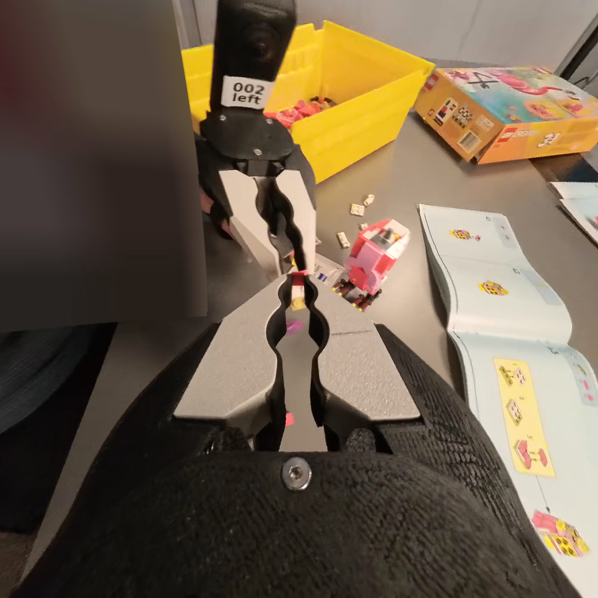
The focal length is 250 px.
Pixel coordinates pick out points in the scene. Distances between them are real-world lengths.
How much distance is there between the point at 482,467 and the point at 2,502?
425 mm

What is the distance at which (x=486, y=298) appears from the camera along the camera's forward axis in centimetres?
26.2

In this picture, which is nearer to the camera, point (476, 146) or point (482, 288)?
point (482, 288)

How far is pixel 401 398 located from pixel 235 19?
21.0 centimetres

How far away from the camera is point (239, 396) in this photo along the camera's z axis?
0.227 ft

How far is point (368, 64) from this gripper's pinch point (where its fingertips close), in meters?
0.458

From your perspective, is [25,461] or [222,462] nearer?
[222,462]

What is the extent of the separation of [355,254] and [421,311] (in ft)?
0.381

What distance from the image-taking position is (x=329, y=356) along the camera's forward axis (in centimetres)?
8.2

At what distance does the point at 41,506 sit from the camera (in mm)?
258

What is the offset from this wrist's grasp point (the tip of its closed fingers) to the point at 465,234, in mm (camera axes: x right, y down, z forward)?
(219, -72, 177)

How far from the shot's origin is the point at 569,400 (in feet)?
0.734

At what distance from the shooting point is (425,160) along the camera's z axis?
0.414m

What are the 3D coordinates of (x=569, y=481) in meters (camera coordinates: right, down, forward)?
(0.214, 0.144, 0.198)

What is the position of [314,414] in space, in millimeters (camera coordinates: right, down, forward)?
(12, 90, 194)

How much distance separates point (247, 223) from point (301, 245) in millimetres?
42

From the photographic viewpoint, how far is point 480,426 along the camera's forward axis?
0.204 feet

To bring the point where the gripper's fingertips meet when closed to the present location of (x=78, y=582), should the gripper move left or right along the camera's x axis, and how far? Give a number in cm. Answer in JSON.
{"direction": "left", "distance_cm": 3.3}

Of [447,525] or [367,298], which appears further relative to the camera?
[367,298]

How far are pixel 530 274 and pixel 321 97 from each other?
1.562ft

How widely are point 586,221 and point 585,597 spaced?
1.392ft

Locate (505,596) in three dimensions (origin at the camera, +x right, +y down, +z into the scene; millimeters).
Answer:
(30, 43, 37)

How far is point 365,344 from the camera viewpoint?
0.284 feet

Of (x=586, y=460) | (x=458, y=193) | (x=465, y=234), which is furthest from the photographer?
(x=458, y=193)

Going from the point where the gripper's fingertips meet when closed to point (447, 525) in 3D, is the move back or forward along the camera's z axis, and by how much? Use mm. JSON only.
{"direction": "back", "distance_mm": 110}

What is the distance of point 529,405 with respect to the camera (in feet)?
0.721

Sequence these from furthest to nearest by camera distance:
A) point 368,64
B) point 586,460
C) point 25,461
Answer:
point 368,64
point 25,461
point 586,460
